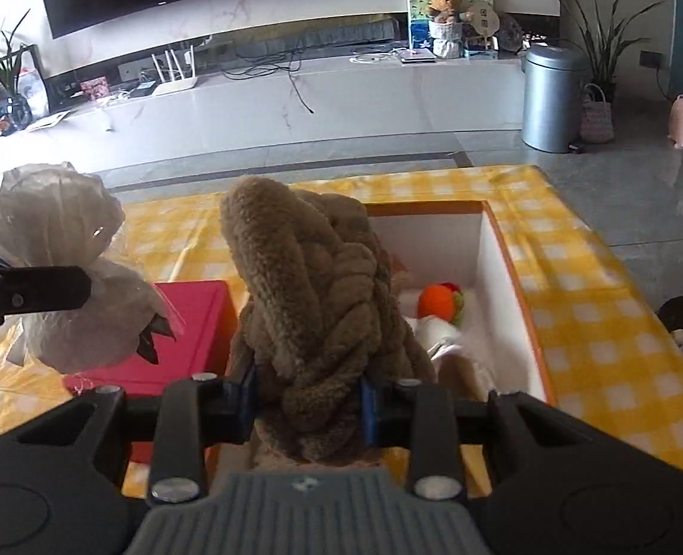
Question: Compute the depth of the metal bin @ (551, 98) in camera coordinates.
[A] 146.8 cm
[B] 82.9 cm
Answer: A

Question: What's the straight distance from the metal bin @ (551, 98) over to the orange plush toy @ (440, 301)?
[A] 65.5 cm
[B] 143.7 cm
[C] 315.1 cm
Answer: B

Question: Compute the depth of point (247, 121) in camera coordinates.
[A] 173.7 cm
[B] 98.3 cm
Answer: A

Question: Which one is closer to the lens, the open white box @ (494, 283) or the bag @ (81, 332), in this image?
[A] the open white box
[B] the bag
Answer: B

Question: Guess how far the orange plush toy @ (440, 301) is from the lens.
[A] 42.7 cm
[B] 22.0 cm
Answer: A

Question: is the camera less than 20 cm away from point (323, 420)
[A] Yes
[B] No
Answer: A

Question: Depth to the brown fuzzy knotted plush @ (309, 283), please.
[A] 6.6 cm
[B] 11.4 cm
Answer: B

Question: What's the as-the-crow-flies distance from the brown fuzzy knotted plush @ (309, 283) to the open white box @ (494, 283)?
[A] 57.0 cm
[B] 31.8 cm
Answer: B

